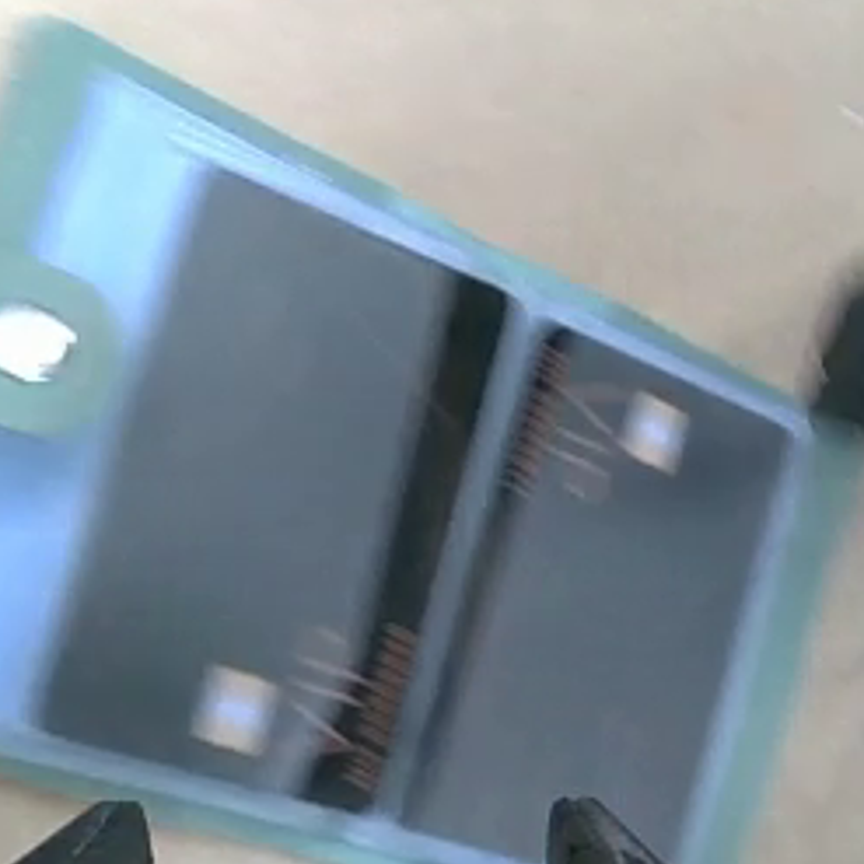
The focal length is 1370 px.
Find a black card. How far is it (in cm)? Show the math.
Position in the image: (313, 390)
Endpoints: (203, 770), (360, 233)
Size in pixels = sqrt((360 - 203)^2 + (770 - 233)^2) = 559 px
Actual size ≈ 8.5 cm
Distance from the camera = focal length * actual size / size in pixels = 1370 * 8.5 / 559 = 20.8 cm
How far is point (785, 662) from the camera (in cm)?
25.1
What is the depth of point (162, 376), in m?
0.196
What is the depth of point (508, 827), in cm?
22.3
